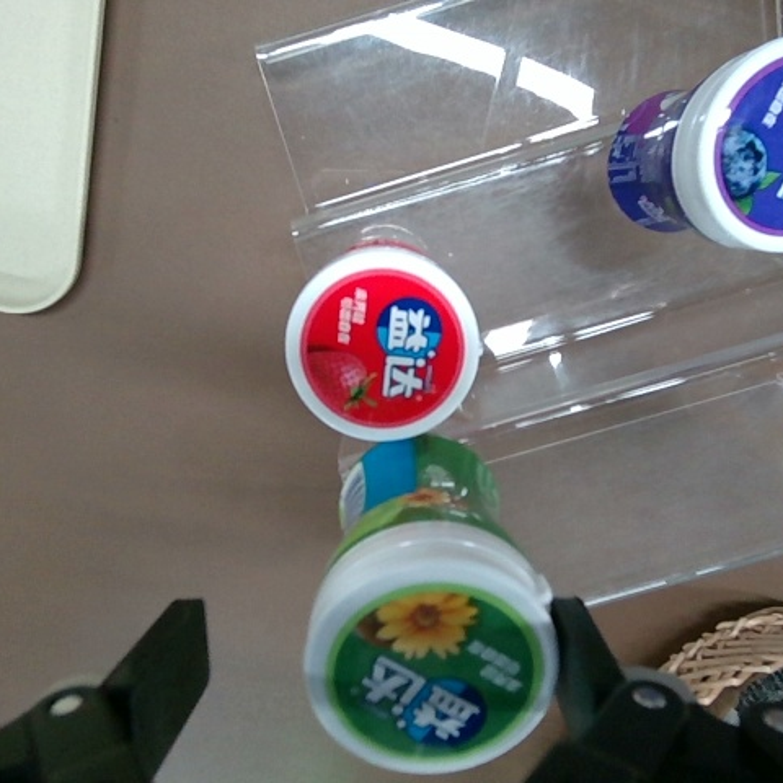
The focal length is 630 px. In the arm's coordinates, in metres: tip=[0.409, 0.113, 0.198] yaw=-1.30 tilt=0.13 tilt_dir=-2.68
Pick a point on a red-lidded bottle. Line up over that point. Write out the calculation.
Red-lidded bottle: pixel (382, 343)
Going straight down, the gripper lands at: (383, 608)
Error right in the image ≈ 0.001 m
Error up in the image ≈ 0.060 m
Image right, in the arm's axes = (cos(yaw), sin(yaw)) = (cos(-1.30), sin(-1.30)) = (0.267, -0.964)
Image up, in the arm's axes = (-sin(yaw), cos(yaw)) = (0.964, 0.267)
Move = error right × image right + error up × image up = 0.001 × (0.267, -0.964) + 0.060 × (0.964, 0.267) = (0.058, 0.015) m
New position = tip + move = (0.409, 0.113) + (0.058, 0.015) = (0.467, 0.128) m
Distance to move = √(0.058² + 0.015²) = 0.060 m
Lined up before moving (within 0.02 m)? 0.060 ≥ 0.02, so no
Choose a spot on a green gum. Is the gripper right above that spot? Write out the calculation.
Green gum: pixel (429, 661)
Going straight down, the gripper lands at: (383, 608)
Error right in the image ≈ 0.011 m
Error up in the image ≈ 0.003 m
Image right, in the arm's axes = (cos(yaw), sin(yaw)) = (cos(-1.30), sin(-1.30)) = (0.267, -0.964)
Image up, in the arm's axes = (-sin(yaw), cos(yaw)) = (0.964, 0.267)
Move = error right × image right + error up × image up = 0.011 × (0.267, -0.964) + 0.003 × (0.964, 0.267) = (0.006, -0.010) m
New position = tip + move = (0.409, 0.113) + (0.006, -0.010) = (0.415, 0.103) m
Distance to move = √(0.006² + (-0.010)²) = 0.012 m
Lined up (within 0.02 m)? 0.012 < 0.02, so yes
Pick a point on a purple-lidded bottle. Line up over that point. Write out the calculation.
Purple-lidded bottle: pixel (782, 141)
Going straight down, the gripper lands at: (383, 608)
Error right in the image ≈ 0.107 m
Error up in the image ≈ 0.112 m
Image right, in the arm's axes = (cos(yaw), sin(yaw)) = (cos(-1.30), sin(-1.30)) = (0.267, -0.964)
Image up, in the arm's axes = (-sin(yaw), cos(yaw)) = (0.964, 0.267)
Move = error right × image right + error up × image up = 0.107 × (0.267, -0.964) + 0.112 × (0.964, 0.267) = (0.137, -0.073) m
New position = tip + move = (0.409, 0.113) + (0.137, -0.073) = (0.546, 0.040) m
Distance to move = √(0.137² + (-0.073)²) = 0.155 m
Lined up before moving (within 0.02 m)? 0.155 ≥ 0.02, so no
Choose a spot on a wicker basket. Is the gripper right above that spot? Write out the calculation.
Wicker basket: pixel (757, 654)
Going straight down, the gripper lands at: (383, 608)
Error right in the image ≈ 0.199 m
Error up in the image ≈ -0.146 m
Image right, in the arm's axes = (cos(yaw), sin(yaw)) = (cos(-1.30), sin(-1.30)) = (0.267, -0.964)
Image up, in the arm's axes = (-sin(yaw), cos(yaw)) = (0.964, 0.267)
Move = error right × image right + error up × image up = 0.199 × (0.267, -0.964) + (-0.146) × (0.964, 0.267) = (-0.088, -0.231) m
New position = tip + move = (0.409, 0.113) + (-0.088, -0.231) = (0.321, -0.118) m
Distance to move = √((-0.088)² + (-0.231)²) = 0.247 m
Lined up (within 0.02 m)? 0.247 ≥ 0.02, so no
